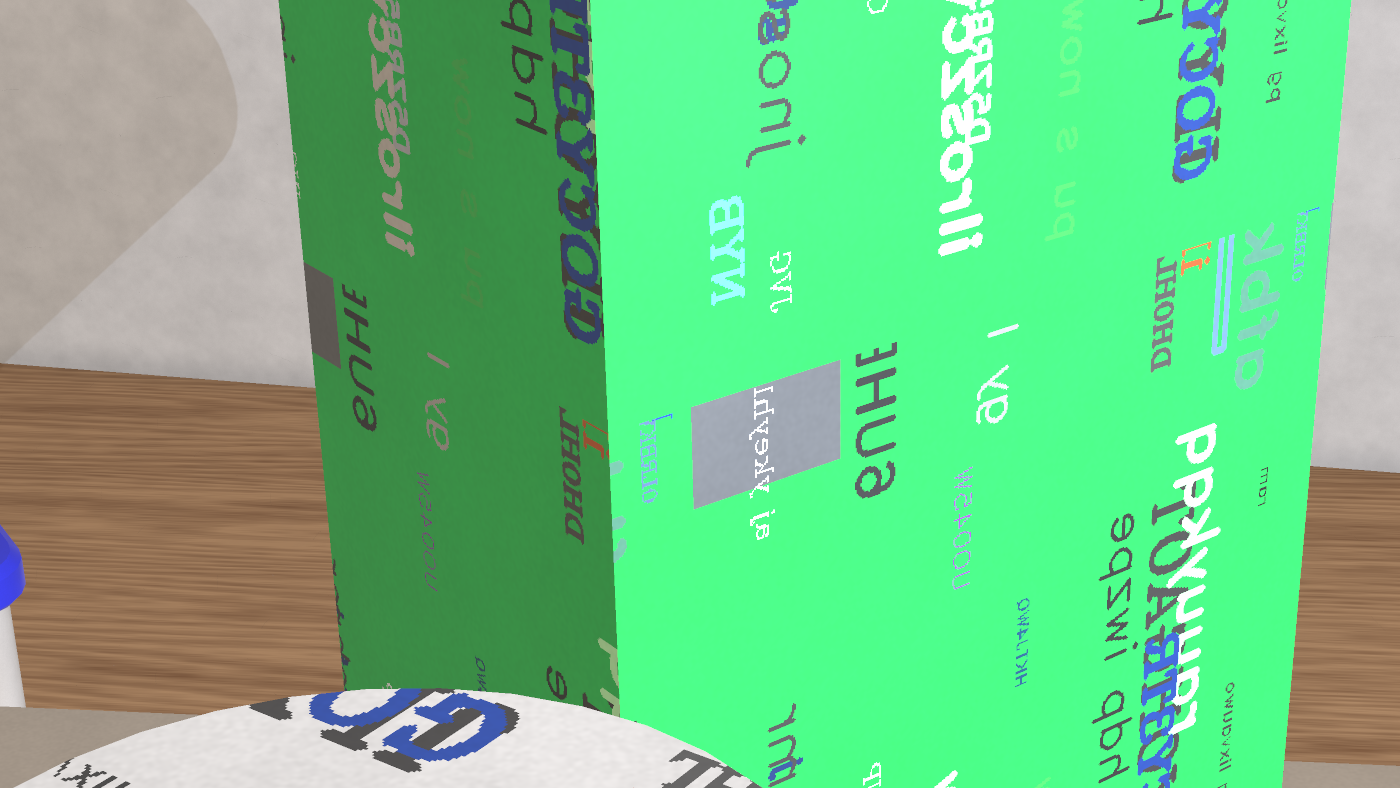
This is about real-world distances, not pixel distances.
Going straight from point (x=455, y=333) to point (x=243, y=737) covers 74 millimetres.
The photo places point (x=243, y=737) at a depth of 179 millimetres.
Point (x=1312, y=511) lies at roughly 2492 millimetres from the camera.
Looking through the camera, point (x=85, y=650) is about 2278 millimetres away.
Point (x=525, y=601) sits 248 millimetres from the camera.
